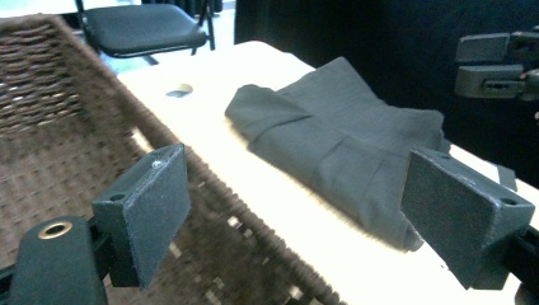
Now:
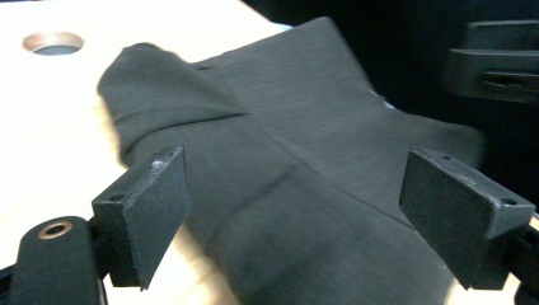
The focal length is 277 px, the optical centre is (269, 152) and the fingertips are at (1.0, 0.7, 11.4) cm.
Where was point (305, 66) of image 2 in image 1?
[335, 87]
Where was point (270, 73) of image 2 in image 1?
[318, 93]
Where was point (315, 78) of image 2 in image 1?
[342, 93]
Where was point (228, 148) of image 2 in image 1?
[308, 132]
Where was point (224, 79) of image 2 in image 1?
[295, 98]
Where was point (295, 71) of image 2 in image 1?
[330, 91]
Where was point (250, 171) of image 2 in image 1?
[322, 142]
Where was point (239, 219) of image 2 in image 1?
[324, 162]
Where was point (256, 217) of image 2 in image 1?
[332, 162]
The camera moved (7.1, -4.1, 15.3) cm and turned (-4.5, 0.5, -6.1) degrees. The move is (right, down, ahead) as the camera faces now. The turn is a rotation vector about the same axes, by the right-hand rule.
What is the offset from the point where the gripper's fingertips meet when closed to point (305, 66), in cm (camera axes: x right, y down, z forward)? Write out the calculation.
Match in image 1: (335, 87)
Lens distortion: small
Without the rotation = (335, 87) rotated by (4.5, -0.5, 6.1) degrees = (342, 71)
Parallax in x = 342 - 305 = 37 px
Pixels from centre = 342 - 269 = 73 px
Depth = (focal length * move right - pixels from centre * move ahead) / parallax = (277 * 7.1 - 73 * 15.3) / 37 = (1966.7 - 1116.9) / 37 = 849.8 / 37 = 23.0 cm
Right of the camera = (x - centre x) * depth / focal length = (305 - 269) * 23.0 / 277 = 3.0 cm
Down from the camera = (y - centre y) * depth / focal length = (66 - 152) * 23.0 / 277 = -7.1 cm
Offset = (right, down, depth) - fingertips = (3.0, -7.1, 23.0) - (1.0, 0.7, 11.4) = (2.0, -7.8, 11.6) cm
Between the fingers? no
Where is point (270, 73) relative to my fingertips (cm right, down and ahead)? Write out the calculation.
Match in image 1: (318, 93)
Lens distortion: small
Without the rotation = (318, 93) rotated by (4.5, -0.5, 6.1) degrees = (324, 76)
Parallax in x = 324 - 270 = 54 px
Pixels from centre = 324 - 269 = 55 px
Depth = (focal length * move right - pixels from centre * move ahead) / parallax = (277 * 7.1 - 55 * 15.3) / 54 = (1966.7 - 841.5) / 54 = 1125.2 / 54 = 20.8 cm
Right of the camera = (x - centre x) * depth / focal length = (270 - 269) * 20.8 / 277 = 0.1 cm
Down from the camera = (y - centre y) * depth / focal length = (73 - 152) * 20.8 / 277 = -5.9 cm
Offset = (right, down, depth) - fingertips = (0.1, -5.9, 20.8) - (1.0, 0.7, 11.4) = (-0.9, -6.6, 9.4) cm
Between the fingers? no
